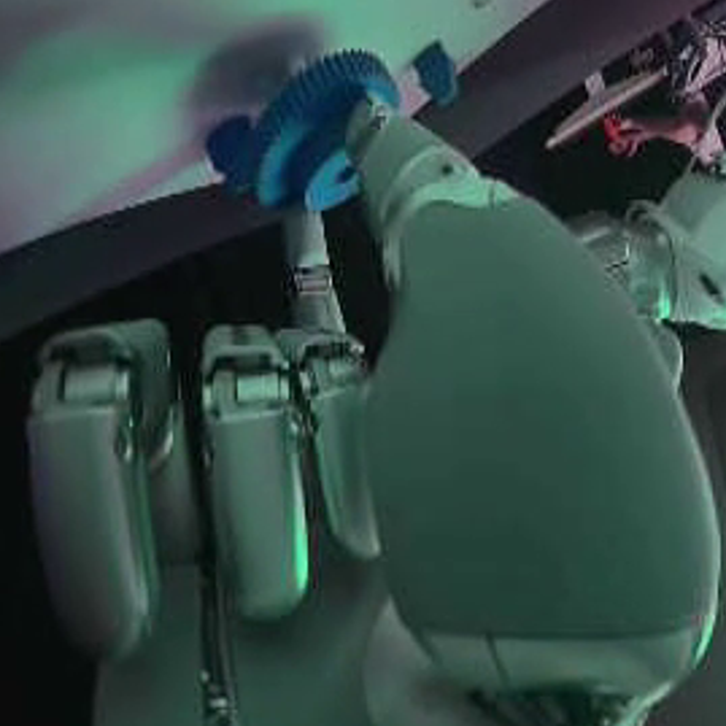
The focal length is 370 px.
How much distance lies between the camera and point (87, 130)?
0.297ft

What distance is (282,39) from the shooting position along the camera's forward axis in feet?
0.351

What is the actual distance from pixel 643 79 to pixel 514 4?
1377mm

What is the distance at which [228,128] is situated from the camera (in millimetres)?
131

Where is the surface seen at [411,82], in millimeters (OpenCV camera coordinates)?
(28, -138, 196)

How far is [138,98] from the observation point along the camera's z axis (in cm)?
9.4

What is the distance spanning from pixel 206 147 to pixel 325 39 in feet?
0.206

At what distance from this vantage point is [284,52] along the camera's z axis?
0.114 meters

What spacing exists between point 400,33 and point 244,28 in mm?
82

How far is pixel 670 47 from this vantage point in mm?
819

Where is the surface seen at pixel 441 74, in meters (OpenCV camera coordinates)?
(0.040, -0.122, 0.165)

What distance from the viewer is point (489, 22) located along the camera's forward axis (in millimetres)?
164

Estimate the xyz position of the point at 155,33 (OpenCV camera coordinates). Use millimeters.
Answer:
(-60, -69, 75)

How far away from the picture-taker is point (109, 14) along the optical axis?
61 millimetres

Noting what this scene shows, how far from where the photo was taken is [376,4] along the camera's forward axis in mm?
112
